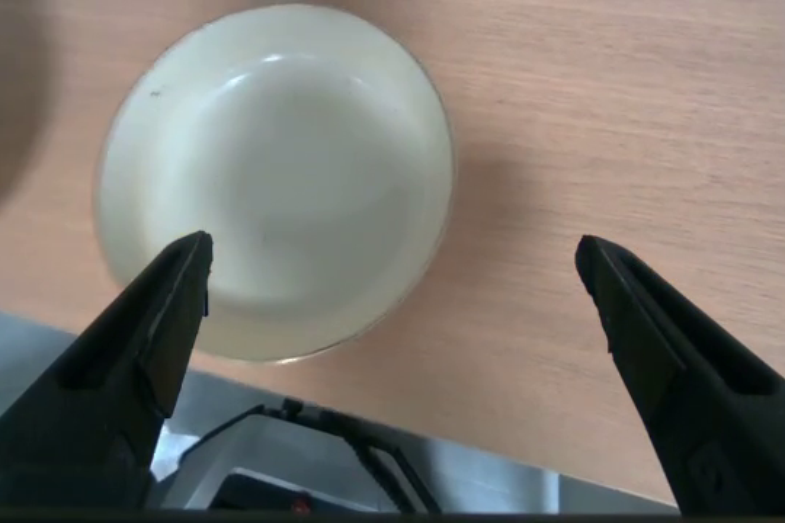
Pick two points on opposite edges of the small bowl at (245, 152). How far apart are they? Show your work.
Real size ≈ 14.3 cm
Endpoints: (149, 70), (410, 291)
Size in pixels = sqrt((410 - 149)^2 + (291 - 70)^2) = 342 px
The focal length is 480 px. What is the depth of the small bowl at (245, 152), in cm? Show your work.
Distance from the camera = focal length * real size / size in pixels = 480 * 14.3 / 342 = 20.1 cm
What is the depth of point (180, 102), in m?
0.21
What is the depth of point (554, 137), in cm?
19.4
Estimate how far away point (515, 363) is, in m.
0.17
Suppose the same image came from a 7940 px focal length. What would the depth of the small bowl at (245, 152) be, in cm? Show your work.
Distance from the camera = focal length * real size / size in pixels = 7940 * 14.3 / 342 = 332.0 cm
